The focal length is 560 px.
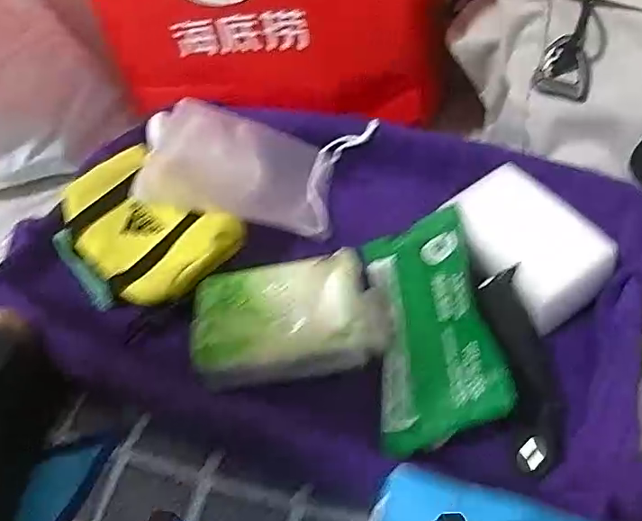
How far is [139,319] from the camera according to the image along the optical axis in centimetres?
28.5

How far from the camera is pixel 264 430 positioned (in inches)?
7.73

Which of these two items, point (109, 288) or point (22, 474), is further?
point (109, 288)

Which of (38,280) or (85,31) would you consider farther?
(85,31)

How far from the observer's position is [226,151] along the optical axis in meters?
0.328

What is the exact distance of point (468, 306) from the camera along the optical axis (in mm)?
234

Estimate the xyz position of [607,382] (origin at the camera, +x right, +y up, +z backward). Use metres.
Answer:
(0.118, -0.045, -0.202)

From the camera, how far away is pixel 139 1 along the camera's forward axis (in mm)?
344

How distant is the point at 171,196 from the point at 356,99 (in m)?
0.137

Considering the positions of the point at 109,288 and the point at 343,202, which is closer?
the point at 109,288

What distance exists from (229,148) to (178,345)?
0.128 m

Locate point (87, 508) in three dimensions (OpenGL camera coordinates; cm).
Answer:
(-10.6, -10.8, -21.5)

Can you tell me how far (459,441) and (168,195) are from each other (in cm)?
19.9

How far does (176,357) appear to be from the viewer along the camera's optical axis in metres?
0.262

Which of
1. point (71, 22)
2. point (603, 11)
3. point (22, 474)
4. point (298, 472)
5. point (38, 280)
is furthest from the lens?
point (71, 22)

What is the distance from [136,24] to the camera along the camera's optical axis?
0.360 meters

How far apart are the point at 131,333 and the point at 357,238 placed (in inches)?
5.23

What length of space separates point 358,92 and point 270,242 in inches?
4.66

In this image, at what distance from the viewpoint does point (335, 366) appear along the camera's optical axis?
9.33 inches

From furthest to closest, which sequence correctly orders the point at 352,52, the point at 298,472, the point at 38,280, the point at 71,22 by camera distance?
the point at 71,22, the point at 352,52, the point at 38,280, the point at 298,472

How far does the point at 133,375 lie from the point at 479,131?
0.965ft

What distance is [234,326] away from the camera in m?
0.246

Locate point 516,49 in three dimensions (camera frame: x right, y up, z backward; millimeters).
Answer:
(116, 133, -307)
